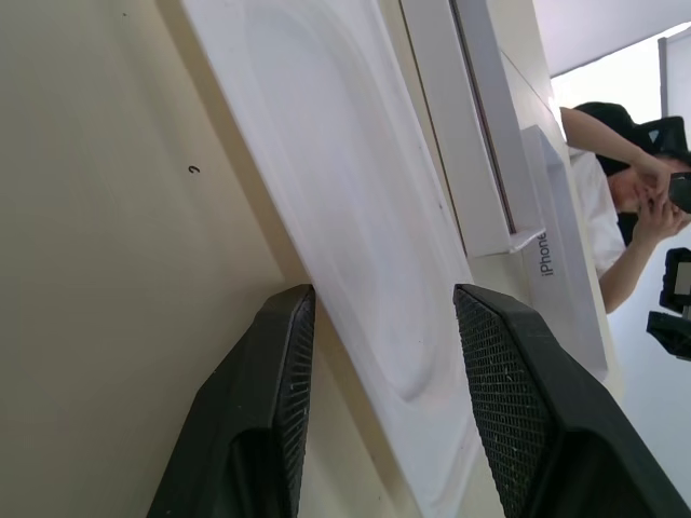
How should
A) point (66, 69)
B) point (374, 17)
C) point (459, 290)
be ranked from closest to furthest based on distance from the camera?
1. point (66, 69)
2. point (459, 290)
3. point (374, 17)

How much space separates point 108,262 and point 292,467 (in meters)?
0.05

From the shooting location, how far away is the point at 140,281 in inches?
2.96

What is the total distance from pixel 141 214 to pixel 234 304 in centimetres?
2.6

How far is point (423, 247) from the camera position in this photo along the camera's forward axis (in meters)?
0.17

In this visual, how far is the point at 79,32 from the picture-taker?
0.07m

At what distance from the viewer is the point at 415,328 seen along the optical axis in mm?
148

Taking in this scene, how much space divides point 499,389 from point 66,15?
10.1cm

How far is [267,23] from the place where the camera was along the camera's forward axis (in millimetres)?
109

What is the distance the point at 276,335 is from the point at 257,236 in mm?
32

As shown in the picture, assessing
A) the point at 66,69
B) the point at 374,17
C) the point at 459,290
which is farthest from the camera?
the point at 374,17

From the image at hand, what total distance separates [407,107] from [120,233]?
141mm

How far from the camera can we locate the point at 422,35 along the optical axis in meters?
0.20

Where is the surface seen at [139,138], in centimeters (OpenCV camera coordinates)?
(-4.0, -2.3, 8.1)

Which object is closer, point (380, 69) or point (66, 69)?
point (66, 69)

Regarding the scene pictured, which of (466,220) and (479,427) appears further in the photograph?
(466,220)

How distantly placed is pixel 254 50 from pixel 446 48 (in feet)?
0.44

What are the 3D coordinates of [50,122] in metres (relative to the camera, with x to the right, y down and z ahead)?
(-0.049, -0.023, 0.069)

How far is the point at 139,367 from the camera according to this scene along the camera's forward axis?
0.07 metres

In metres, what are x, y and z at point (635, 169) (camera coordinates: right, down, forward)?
(0.648, -0.205, 0.948)

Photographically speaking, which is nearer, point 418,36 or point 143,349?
point 143,349

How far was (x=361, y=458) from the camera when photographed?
106 mm

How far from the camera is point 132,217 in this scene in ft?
0.25
